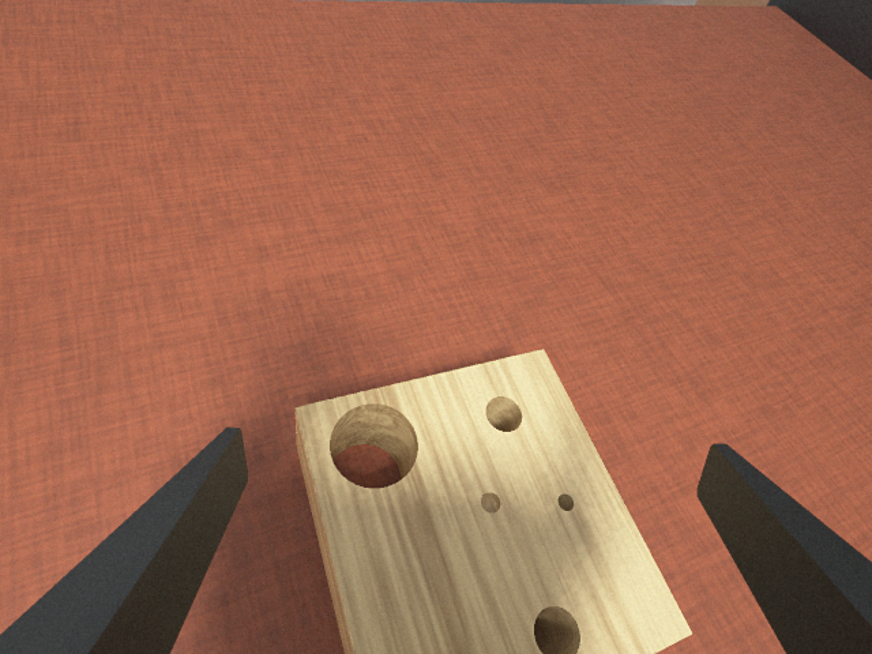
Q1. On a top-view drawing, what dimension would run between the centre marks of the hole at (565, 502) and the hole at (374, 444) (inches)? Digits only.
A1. 2.6

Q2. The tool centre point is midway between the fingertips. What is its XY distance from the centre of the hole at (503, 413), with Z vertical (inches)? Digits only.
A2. 1.9

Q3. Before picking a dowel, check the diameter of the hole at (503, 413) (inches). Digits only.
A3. 0.5

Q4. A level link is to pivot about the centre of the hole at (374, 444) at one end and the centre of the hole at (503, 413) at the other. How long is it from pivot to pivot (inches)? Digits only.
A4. 1.9

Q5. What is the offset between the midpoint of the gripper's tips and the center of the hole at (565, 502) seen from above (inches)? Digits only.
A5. 1.9

